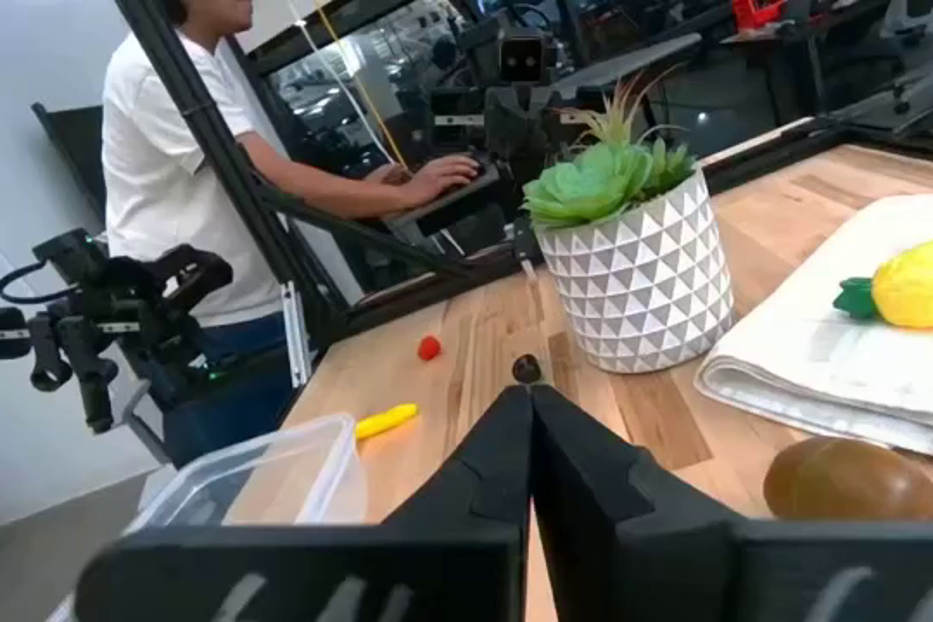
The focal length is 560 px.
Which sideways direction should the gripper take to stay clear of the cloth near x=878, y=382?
Left
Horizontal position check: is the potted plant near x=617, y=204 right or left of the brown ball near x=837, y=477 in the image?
Left
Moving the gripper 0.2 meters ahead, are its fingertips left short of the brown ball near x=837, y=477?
No
